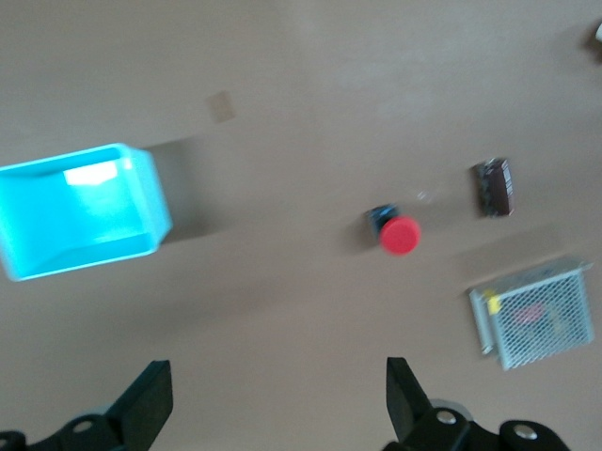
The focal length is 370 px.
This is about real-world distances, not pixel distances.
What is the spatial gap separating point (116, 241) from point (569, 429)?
2.106 feet

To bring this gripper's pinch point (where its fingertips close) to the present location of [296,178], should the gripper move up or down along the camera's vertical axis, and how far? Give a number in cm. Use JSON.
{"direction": "up", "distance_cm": 12.0}

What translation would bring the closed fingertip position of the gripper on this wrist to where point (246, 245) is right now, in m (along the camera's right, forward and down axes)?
(-0.056, 0.261, -0.043)

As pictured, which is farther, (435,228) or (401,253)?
(435,228)

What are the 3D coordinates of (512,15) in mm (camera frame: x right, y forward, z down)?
(217, 376, -223)

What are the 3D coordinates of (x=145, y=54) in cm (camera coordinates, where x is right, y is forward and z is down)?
(-16.4, 37.5, -18.1)

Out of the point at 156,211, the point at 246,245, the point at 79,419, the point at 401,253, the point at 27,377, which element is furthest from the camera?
the point at 27,377

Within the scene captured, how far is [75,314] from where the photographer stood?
0.44 metres

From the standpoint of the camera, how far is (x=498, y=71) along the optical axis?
0.39 meters

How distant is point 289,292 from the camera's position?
0.44 metres

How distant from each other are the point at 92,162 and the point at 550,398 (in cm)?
64.0

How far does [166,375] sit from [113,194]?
32.0 cm

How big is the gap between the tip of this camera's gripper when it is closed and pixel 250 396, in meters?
0.35

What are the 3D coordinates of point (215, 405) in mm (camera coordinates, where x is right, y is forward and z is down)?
(-115, 474, 230)

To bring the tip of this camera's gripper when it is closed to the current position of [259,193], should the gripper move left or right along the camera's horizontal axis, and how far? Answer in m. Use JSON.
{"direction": "left", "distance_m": 0.040}

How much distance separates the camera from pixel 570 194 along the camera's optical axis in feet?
1.39

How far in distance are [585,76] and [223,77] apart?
39.1 cm

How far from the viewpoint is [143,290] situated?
1.426 feet

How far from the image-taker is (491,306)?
413mm

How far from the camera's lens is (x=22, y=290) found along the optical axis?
0.43 meters

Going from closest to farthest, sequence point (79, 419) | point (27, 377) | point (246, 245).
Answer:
point (79, 419)
point (246, 245)
point (27, 377)

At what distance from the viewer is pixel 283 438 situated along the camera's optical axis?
0.49 m

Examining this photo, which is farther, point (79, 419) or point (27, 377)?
point (27, 377)

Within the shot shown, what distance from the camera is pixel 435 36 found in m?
0.38

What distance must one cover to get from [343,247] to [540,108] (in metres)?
0.27

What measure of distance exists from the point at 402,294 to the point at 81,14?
1.515ft

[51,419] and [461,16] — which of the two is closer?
[461,16]
